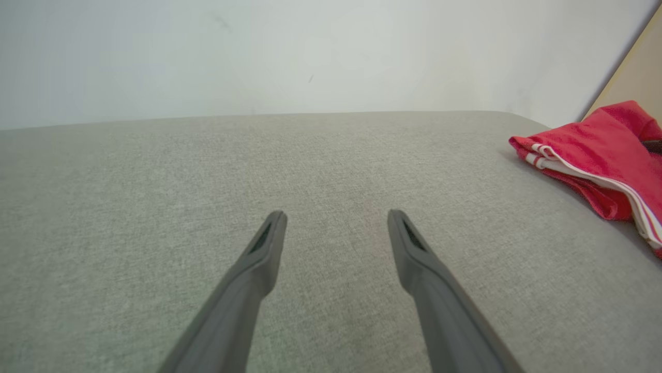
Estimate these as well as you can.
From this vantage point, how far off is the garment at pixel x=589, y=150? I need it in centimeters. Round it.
The depth is 25 centimeters.
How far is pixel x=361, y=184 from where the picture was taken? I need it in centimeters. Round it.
It's roughly 20 centimeters from the lens.
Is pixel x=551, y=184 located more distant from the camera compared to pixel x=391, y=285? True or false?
true
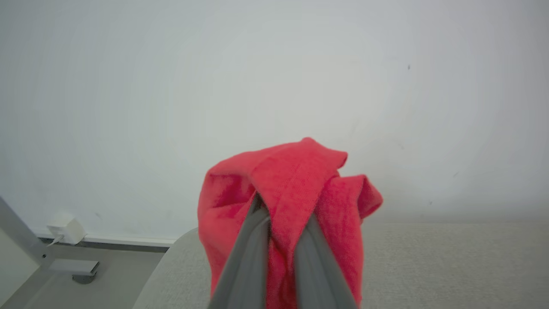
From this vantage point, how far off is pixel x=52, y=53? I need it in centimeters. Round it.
The depth is 46 centimeters.
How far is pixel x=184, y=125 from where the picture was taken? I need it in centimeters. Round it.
It's roughly 52 centimeters from the lens.
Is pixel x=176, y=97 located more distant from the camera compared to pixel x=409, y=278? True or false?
true
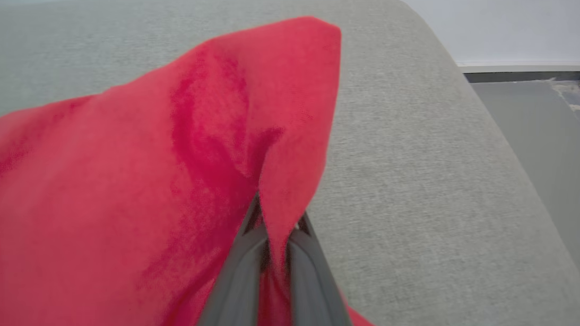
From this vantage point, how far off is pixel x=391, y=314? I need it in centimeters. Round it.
The depth is 14 centimeters.
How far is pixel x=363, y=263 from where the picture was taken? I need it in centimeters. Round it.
It's roughly 15 centimeters from the lens.
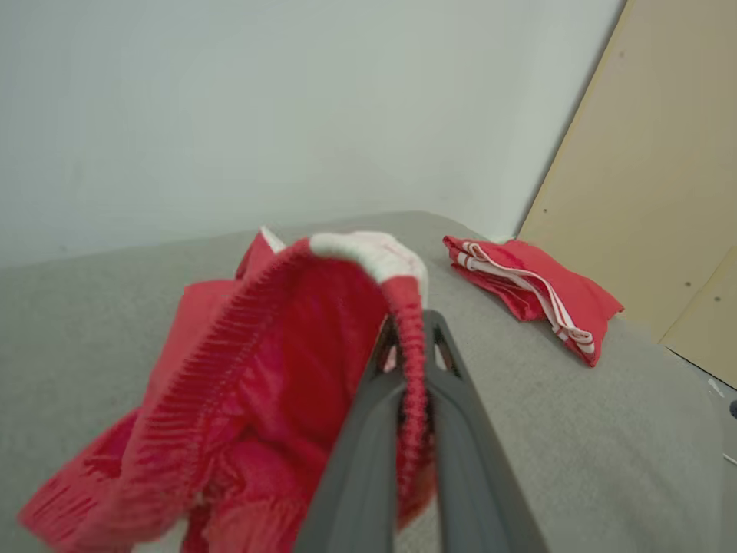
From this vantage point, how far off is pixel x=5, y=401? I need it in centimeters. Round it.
The depth is 20 centimeters.
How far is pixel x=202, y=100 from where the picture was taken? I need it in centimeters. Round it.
It's roughly 49 centimeters from the lens.
